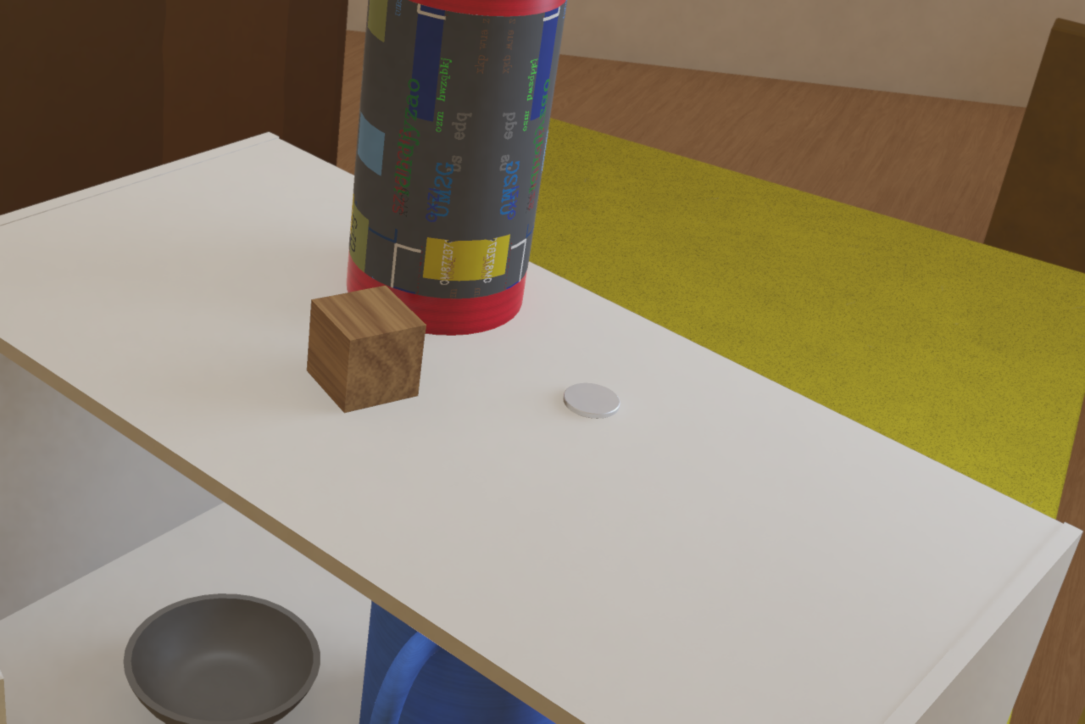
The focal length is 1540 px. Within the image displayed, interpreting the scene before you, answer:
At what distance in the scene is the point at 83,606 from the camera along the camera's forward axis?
2.194 ft

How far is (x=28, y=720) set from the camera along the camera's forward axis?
0.609 meters

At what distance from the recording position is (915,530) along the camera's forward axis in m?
0.481

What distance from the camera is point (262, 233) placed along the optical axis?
23.22 inches

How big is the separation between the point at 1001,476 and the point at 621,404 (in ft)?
2.532

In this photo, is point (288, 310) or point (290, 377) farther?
point (288, 310)

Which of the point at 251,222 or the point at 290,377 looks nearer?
the point at 290,377

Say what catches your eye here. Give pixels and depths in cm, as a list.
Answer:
- coin [591,400]: 51.6 cm

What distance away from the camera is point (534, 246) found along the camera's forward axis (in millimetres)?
1442

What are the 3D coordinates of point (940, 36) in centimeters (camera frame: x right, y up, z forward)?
(101.3, 82.9, 392.7)

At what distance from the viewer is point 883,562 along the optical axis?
0.464 meters

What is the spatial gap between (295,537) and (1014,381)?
40.39 inches

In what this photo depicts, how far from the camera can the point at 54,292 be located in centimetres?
53.2

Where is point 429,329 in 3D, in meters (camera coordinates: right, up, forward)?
(-0.040, 0.011, 0.541)

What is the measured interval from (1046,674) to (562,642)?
6.044ft

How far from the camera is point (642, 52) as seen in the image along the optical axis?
3.914 metres

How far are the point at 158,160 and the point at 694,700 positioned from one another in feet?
3.965

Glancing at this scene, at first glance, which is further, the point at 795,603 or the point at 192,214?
the point at 192,214
